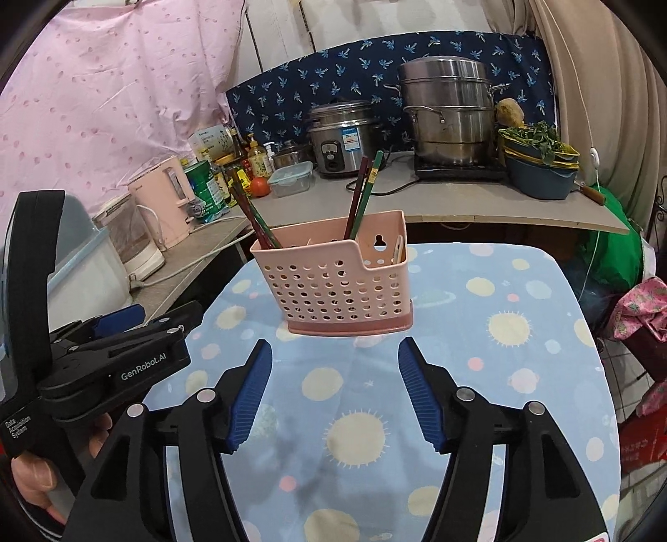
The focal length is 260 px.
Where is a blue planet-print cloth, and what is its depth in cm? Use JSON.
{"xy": [337, 462], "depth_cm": 21.6}
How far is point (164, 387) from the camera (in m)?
0.336
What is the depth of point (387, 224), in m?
0.308
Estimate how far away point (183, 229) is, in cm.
66.7
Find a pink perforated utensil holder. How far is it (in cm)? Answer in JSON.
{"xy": [329, 287], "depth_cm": 30.7}
